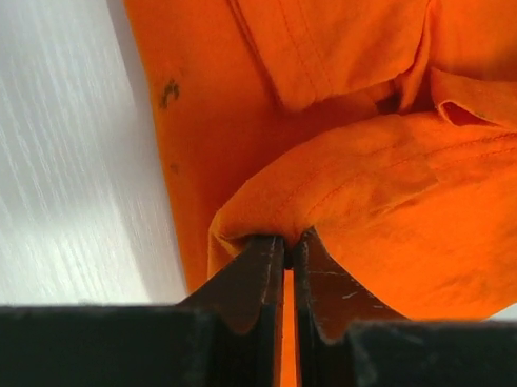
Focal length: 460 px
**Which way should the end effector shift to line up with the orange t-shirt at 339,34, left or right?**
right

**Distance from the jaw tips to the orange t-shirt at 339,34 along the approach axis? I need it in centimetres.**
7

